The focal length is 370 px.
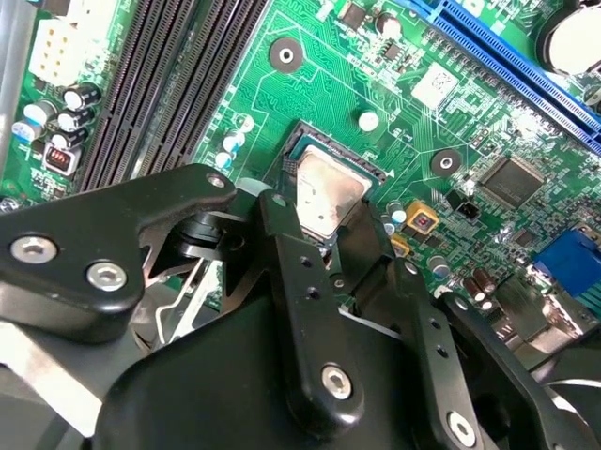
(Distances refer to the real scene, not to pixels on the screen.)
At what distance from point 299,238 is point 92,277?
0.166 ft

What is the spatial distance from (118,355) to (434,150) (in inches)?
5.08

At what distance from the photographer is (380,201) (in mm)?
159

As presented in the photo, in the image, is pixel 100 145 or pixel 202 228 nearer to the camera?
pixel 202 228

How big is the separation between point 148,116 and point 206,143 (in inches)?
0.91

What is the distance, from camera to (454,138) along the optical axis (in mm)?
144

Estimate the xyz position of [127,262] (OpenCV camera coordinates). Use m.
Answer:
(-0.032, 0.007, 0.069)

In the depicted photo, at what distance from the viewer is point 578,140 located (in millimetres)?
140

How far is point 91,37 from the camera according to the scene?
0.126 m

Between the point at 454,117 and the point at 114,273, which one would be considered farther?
the point at 454,117

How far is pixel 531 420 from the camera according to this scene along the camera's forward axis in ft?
0.278

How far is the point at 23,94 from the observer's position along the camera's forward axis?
0.460 ft

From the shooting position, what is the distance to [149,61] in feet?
0.420

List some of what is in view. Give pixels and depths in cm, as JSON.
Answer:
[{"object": "cpu", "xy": [330, 191], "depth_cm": 15.0}]

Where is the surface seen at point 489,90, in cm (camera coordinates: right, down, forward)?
(6.9, -4.8, 13.4)

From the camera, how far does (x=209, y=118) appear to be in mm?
137

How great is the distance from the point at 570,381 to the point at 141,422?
0.143m

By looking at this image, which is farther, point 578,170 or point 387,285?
point 578,170
